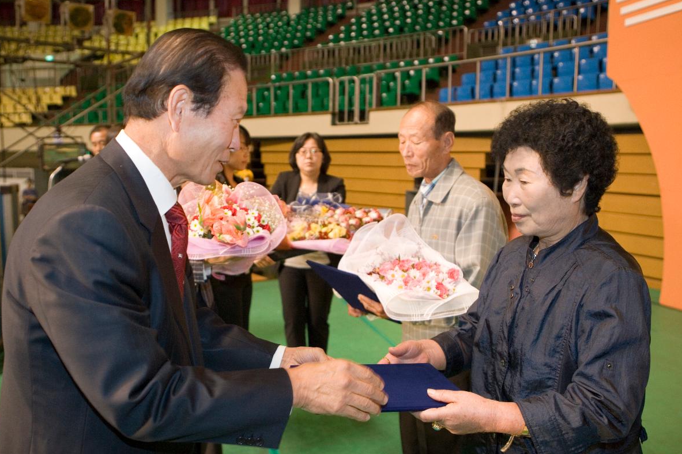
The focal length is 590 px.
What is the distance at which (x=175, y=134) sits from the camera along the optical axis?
1239 mm

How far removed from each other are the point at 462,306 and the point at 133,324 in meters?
1.38

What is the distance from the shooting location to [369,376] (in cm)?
132

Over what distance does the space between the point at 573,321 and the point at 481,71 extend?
30.3ft

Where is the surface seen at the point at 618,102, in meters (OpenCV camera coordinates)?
(3.06, -1.38, 6.56)

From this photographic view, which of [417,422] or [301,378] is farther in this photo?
[417,422]

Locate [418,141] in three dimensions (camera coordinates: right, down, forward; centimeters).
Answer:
(34, -37, 255)

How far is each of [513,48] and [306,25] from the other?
322 inches

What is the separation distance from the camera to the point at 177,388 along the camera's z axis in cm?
107

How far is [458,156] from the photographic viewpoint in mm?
9335

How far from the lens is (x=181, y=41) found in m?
1.20

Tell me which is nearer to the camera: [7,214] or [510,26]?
[7,214]

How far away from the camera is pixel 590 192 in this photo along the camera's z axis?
149 centimetres

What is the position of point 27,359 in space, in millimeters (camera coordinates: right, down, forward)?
(-597, 252, 1118)

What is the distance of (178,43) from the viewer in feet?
3.93

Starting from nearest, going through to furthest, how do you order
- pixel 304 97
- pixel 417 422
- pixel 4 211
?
1. pixel 417 422
2. pixel 4 211
3. pixel 304 97

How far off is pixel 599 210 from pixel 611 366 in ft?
1.34

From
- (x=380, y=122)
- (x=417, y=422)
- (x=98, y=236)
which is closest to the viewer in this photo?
(x=98, y=236)

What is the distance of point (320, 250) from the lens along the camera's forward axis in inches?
125

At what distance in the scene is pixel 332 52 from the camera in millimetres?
14463

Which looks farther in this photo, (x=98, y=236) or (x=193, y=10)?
(x=193, y=10)

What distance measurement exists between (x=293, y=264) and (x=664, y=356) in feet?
9.76

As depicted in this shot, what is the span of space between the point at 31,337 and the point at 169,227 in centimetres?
37
